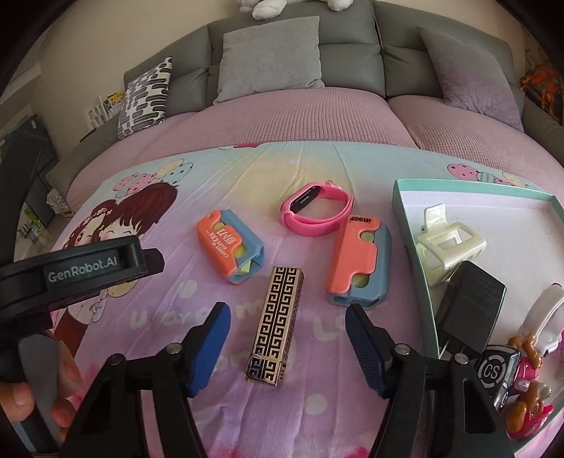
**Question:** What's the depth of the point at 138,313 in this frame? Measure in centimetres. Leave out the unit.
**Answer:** 16.1

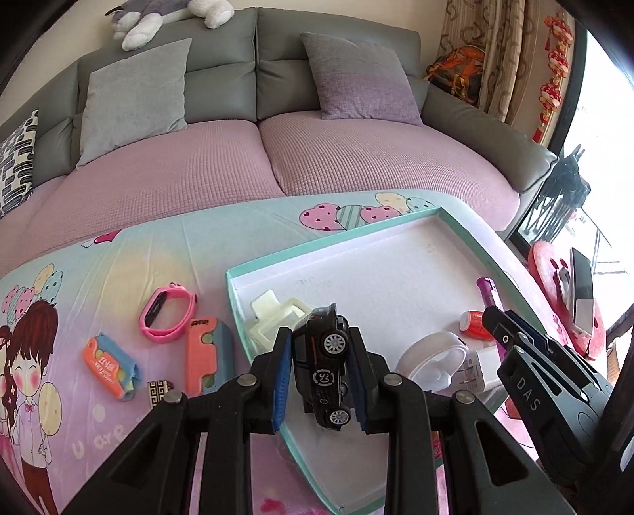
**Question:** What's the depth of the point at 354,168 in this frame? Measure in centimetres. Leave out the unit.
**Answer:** 44.2

